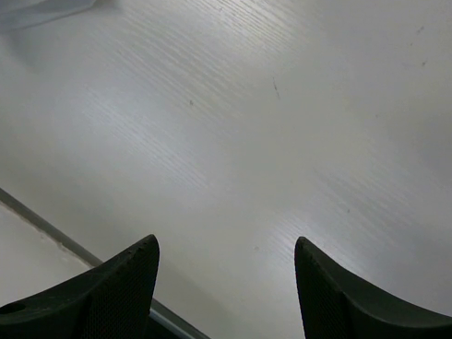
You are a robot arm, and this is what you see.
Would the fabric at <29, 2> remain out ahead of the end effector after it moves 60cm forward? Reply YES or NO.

NO

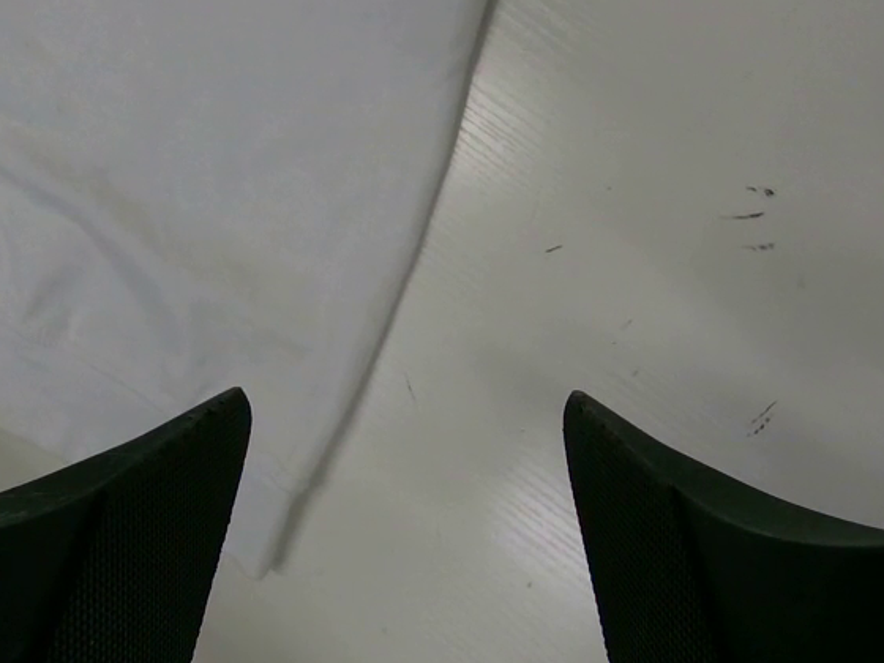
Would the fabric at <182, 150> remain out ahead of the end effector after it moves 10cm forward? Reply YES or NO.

YES

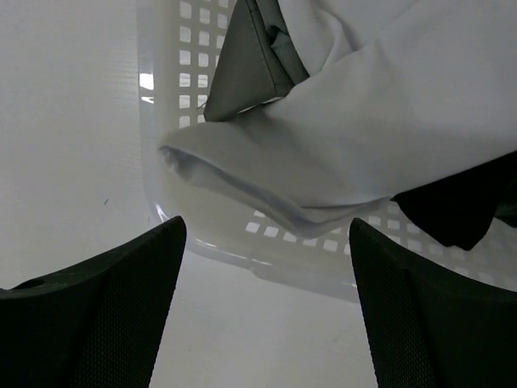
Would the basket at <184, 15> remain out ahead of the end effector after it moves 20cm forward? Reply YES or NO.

NO

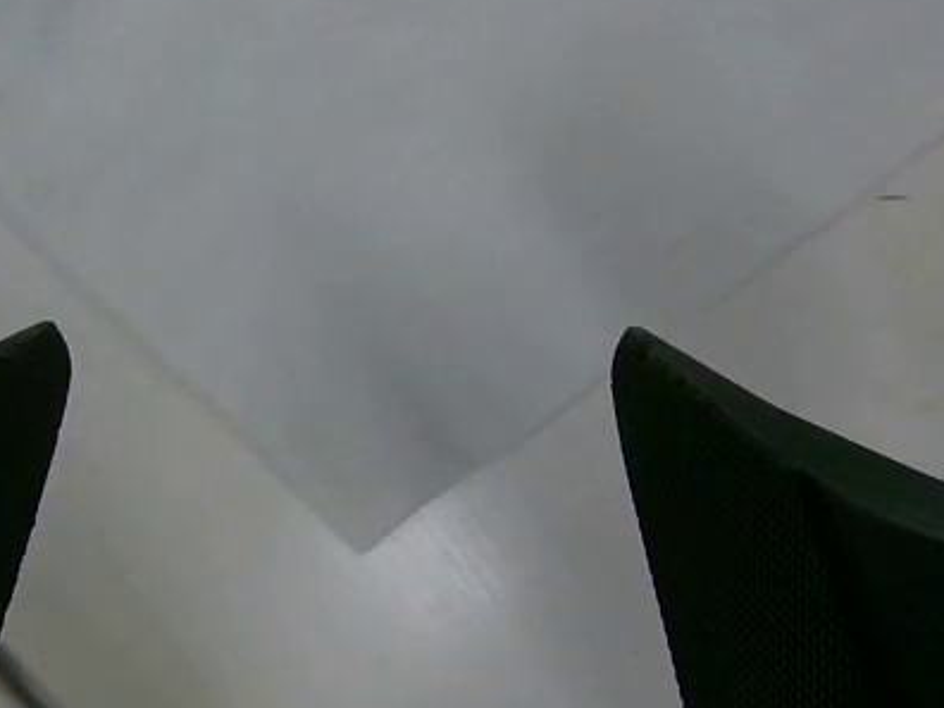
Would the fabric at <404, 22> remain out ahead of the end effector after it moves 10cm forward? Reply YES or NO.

YES

